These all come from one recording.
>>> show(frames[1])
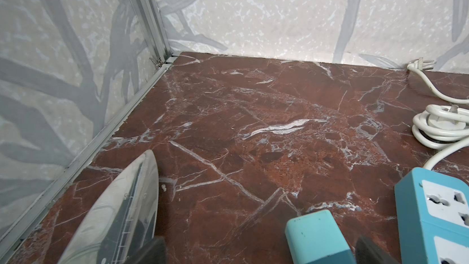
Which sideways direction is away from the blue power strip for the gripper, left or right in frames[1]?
left

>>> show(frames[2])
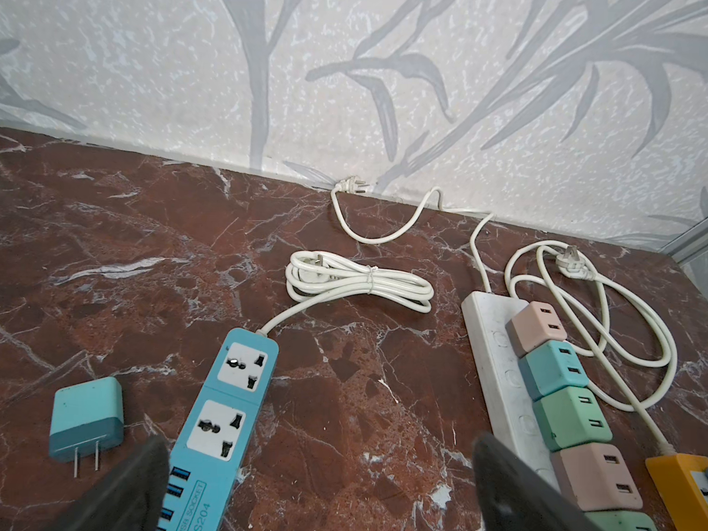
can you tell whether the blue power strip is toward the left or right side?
left

